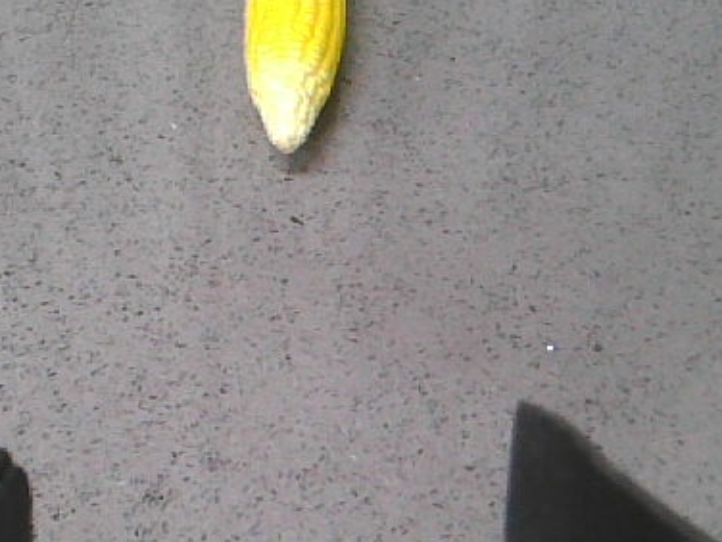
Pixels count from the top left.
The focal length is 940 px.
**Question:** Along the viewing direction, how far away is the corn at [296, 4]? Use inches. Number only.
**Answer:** 17

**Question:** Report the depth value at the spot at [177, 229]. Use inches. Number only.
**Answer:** 15

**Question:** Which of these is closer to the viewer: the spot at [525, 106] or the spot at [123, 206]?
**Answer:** spot at [123, 206]

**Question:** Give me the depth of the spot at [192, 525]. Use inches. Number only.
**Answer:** 12

